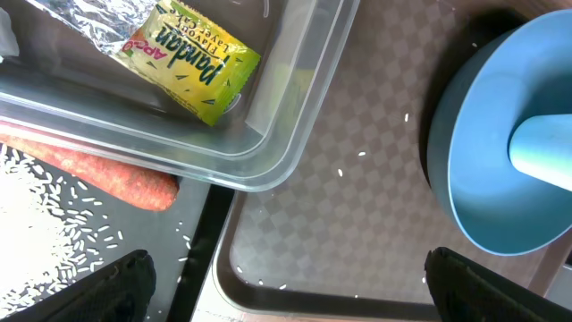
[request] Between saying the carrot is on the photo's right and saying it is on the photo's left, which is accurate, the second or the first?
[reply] the second
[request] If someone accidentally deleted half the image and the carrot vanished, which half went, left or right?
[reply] left
